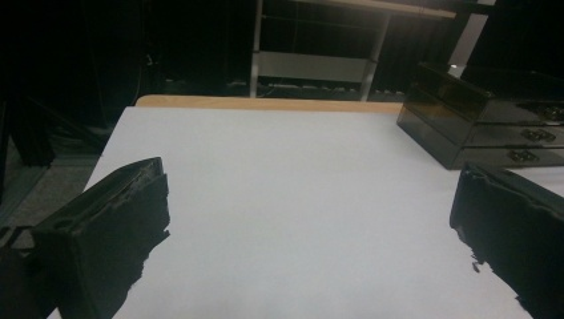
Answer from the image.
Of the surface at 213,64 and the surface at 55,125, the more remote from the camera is the surface at 213,64.
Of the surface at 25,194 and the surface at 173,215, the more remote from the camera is the surface at 25,194.
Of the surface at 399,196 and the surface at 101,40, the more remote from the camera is the surface at 101,40.
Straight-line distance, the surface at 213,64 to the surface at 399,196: 158.3 centimetres.
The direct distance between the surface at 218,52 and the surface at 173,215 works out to 154.0 centimetres.
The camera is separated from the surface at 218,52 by 162.2 centimetres.
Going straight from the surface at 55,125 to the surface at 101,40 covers 44.4 centimetres.
